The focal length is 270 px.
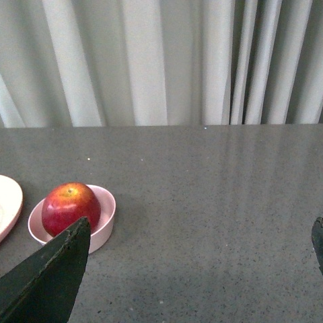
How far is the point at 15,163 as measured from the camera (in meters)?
0.61

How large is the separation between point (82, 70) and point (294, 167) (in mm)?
543

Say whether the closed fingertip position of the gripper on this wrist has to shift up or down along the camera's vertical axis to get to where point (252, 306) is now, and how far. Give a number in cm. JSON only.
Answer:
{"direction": "down", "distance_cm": 14.6}

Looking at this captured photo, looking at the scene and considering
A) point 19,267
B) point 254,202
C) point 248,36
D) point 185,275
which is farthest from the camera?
point 248,36

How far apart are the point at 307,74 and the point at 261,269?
1.689ft

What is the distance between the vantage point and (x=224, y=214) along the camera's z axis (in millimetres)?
435

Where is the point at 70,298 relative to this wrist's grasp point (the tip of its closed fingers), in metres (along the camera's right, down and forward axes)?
(-0.044, 0.021, -0.012)

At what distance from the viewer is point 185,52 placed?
639 millimetres

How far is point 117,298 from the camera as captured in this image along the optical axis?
1.059 ft

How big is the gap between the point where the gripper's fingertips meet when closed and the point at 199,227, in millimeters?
328

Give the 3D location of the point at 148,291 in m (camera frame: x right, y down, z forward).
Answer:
(-0.016, 0.160, 0.328)

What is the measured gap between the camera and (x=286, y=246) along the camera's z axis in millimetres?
372

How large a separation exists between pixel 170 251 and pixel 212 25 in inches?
18.98

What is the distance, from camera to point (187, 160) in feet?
1.93

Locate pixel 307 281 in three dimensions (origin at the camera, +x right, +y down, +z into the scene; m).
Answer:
(0.185, 0.152, 0.325)

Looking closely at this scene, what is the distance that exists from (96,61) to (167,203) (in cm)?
42.6

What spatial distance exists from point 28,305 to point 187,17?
645 millimetres

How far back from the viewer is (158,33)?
1.983 ft

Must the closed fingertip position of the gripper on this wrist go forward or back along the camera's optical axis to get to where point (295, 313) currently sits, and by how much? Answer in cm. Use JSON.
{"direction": "forward", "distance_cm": 19.2}

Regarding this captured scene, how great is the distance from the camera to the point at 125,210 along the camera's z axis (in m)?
0.46

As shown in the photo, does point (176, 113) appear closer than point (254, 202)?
No

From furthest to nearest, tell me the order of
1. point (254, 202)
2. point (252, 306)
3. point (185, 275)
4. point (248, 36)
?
point (248, 36), point (254, 202), point (185, 275), point (252, 306)

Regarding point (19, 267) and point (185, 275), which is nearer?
point (19, 267)

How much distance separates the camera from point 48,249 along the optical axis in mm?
81

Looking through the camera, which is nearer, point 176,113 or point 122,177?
point 122,177

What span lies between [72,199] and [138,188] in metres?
0.16

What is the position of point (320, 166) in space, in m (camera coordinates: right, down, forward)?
(0.335, 0.011, 0.543)
